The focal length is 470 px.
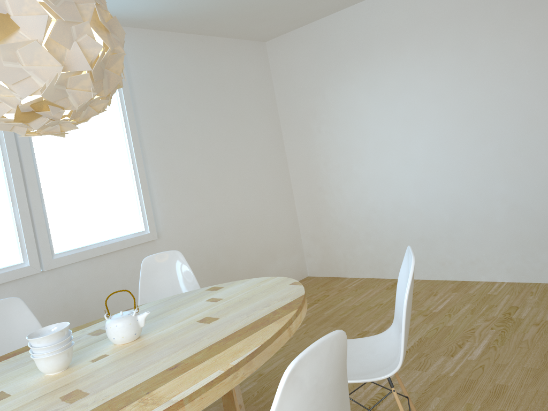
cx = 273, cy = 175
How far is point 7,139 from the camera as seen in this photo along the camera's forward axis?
3.17 meters

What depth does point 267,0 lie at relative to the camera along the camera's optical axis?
399cm

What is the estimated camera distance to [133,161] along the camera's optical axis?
12.7 feet

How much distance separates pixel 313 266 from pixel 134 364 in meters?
3.79

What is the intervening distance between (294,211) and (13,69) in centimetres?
412

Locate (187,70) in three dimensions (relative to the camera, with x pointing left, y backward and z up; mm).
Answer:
(816, -4445, 983)

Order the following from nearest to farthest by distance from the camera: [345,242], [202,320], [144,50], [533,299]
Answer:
[202,320] → [533,299] → [144,50] → [345,242]

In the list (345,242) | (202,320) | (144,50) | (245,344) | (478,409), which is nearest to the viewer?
(245,344)

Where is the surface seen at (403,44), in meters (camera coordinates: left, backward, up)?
(-1.17, -4.30, 1.19)

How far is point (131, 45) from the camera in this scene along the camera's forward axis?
4031mm

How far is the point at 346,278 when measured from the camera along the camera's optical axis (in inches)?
199

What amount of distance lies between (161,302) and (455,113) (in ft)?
9.61

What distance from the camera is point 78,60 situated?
1.52m

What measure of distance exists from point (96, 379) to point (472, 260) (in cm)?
347

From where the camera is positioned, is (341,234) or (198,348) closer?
(198,348)

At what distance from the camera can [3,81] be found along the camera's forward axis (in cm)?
144

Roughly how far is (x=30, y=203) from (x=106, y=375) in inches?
79.1

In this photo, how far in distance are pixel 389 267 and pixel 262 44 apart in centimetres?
277

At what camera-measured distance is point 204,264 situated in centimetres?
433

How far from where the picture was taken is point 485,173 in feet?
13.1

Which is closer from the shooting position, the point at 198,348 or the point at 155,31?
the point at 198,348

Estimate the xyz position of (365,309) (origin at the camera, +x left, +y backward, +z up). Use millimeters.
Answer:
(-766, -3978, -1121)

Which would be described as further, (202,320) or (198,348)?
(202,320)
